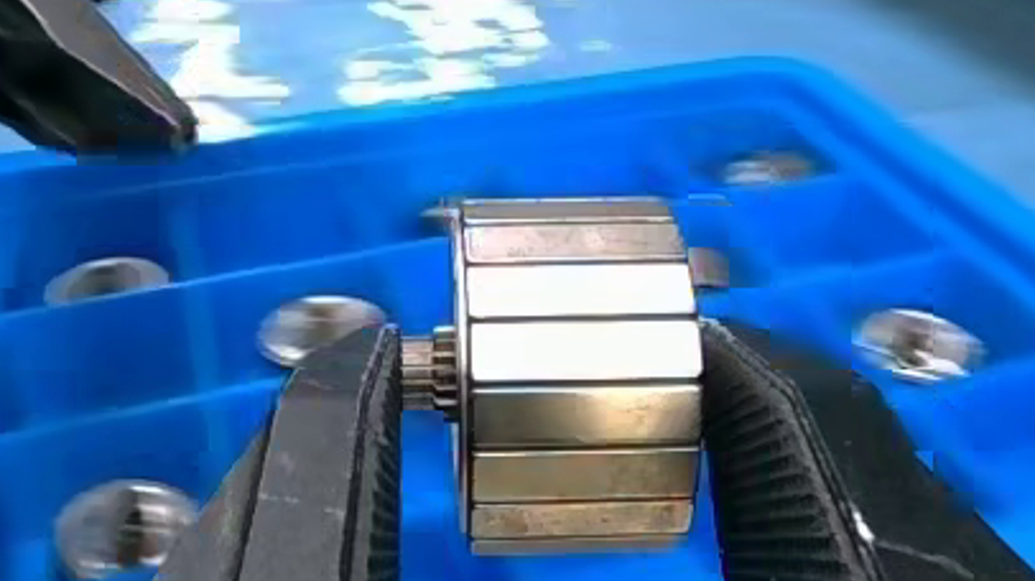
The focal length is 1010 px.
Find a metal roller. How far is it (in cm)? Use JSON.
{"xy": [564, 373], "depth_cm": 9.1}
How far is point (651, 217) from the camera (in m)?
0.104
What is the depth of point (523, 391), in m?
0.091
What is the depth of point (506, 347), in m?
0.093
